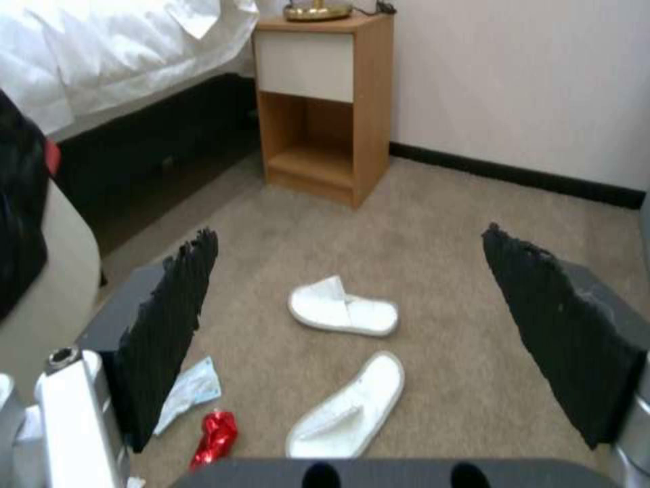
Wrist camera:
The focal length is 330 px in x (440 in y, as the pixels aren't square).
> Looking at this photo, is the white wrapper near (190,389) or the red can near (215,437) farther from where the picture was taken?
the white wrapper
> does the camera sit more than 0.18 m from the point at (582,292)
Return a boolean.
false
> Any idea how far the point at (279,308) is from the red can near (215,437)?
0.305 m
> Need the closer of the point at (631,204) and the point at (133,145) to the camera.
the point at (133,145)
